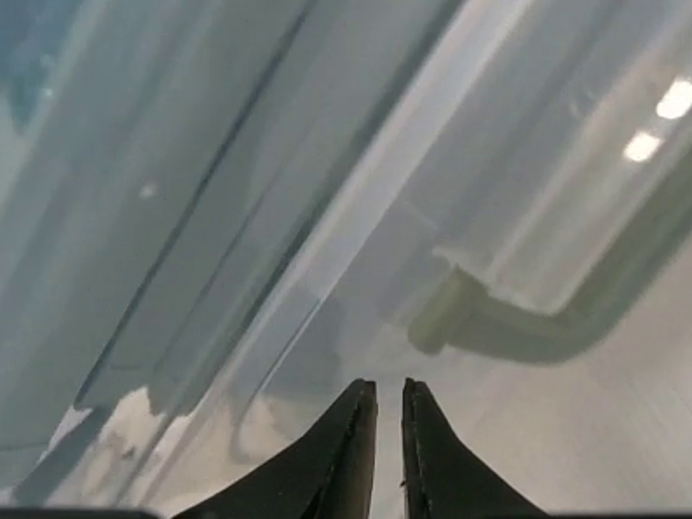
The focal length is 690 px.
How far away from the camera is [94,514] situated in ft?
0.11

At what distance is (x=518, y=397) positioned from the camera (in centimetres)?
32.9

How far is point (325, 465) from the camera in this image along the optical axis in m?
0.10

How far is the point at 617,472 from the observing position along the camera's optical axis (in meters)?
0.29

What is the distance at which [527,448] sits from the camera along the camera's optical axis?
0.32 m

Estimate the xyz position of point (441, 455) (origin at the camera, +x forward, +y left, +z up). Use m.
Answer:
(0.099, -0.014, -0.029)

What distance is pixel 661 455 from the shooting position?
274mm

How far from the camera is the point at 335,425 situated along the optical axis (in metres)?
0.12

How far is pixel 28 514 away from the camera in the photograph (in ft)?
0.12

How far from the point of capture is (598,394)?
301 mm

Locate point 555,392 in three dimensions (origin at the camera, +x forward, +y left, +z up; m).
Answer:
(0.316, -0.101, -0.064)
